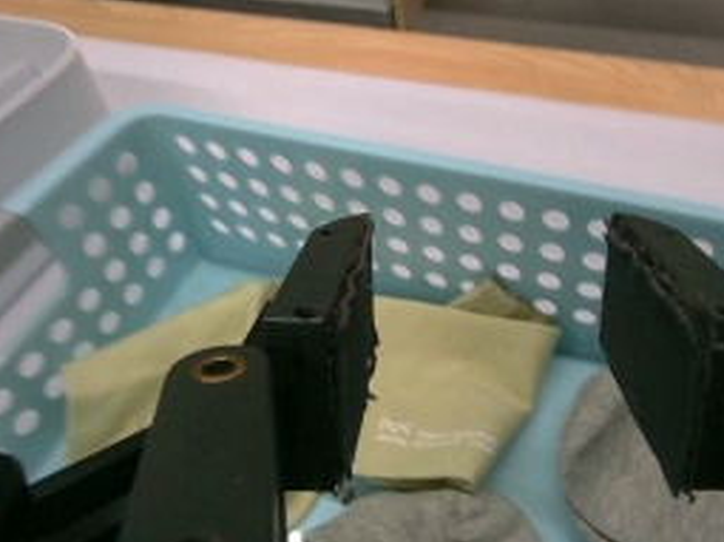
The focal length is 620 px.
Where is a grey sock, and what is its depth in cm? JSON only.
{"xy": [447, 526], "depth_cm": 17.9}
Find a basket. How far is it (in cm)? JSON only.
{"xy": [174, 208], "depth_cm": 26.8}
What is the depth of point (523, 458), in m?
0.219
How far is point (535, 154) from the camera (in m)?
0.335
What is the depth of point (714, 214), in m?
0.184
